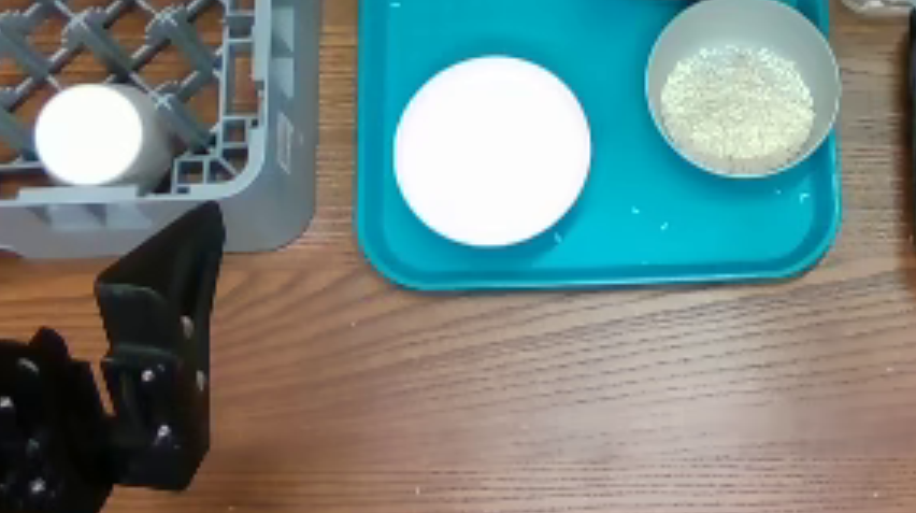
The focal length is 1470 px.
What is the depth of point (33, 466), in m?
0.397
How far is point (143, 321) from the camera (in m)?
0.397
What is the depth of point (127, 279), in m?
0.394
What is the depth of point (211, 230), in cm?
45.6
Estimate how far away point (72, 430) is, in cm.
38.8
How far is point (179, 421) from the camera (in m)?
0.406
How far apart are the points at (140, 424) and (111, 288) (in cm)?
4.4
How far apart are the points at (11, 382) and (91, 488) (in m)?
0.041
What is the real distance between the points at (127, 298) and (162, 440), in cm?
4.7
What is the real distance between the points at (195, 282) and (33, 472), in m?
0.076
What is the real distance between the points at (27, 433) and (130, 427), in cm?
3.0
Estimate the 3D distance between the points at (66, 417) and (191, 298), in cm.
7.0
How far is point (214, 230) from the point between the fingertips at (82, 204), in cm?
5.4
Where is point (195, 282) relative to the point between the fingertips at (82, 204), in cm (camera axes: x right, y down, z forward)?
4.4, 2.1, -2.7
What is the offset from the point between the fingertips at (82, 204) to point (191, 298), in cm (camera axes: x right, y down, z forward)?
4.4, 2.6, -3.0
